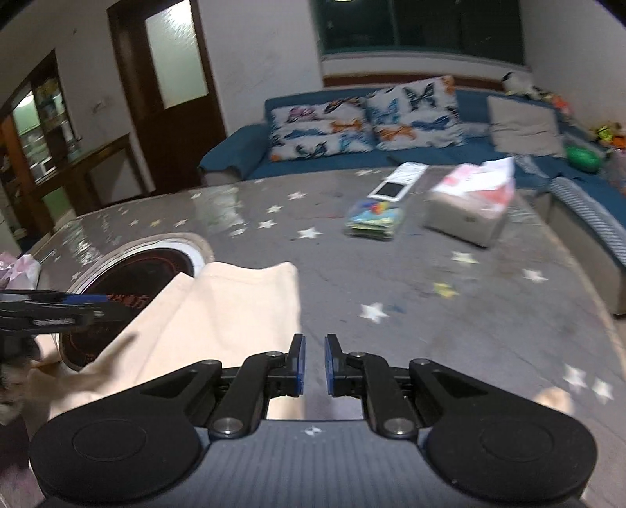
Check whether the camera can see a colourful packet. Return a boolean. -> True
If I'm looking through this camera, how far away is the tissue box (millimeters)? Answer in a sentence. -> As far as I can tell, the tissue box is 292 mm from the camera.
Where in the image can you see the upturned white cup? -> No upturned white cup in view, so I can't say.
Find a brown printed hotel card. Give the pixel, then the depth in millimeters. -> I can't answer that: there isn't a brown printed hotel card in the photo.
